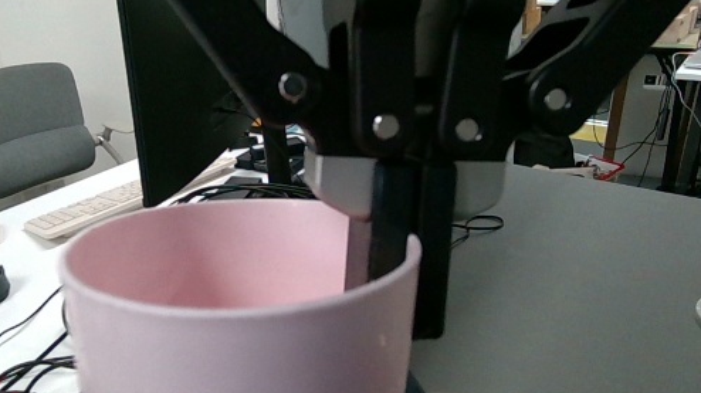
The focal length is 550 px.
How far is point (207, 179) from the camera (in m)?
1.17
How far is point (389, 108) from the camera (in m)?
0.11
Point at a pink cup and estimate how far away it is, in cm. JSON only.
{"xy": [243, 383], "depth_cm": 8.4}
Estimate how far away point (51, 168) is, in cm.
201.4
